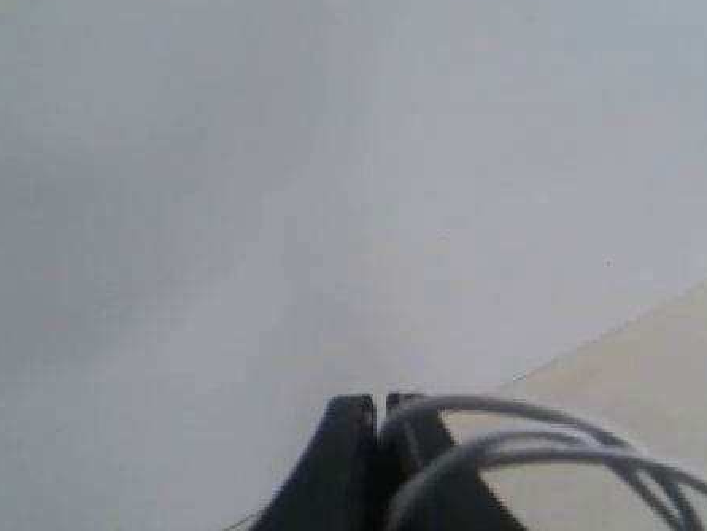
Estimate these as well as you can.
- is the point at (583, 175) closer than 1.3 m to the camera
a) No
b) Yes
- b
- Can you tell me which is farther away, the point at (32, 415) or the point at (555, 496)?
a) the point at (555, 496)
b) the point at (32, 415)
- a
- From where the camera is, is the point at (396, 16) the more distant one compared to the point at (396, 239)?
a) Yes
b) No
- b
